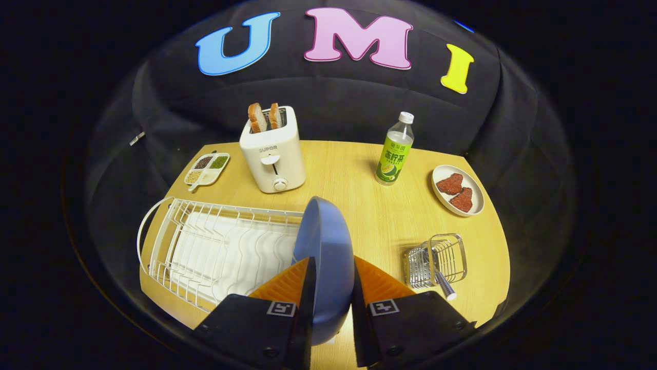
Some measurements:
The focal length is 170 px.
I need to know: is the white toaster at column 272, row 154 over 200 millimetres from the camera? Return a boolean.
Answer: True
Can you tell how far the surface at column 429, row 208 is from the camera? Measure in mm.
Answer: 367
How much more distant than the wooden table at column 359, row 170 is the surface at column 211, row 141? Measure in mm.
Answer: 88
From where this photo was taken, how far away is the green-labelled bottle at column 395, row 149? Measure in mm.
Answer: 324
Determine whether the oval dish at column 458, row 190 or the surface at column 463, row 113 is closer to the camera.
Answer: oval dish at column 458, row 190
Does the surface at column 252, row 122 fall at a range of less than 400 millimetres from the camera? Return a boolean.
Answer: True
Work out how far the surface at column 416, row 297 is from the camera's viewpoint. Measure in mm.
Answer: 63
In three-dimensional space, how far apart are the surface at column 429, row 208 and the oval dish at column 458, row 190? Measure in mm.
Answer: 136
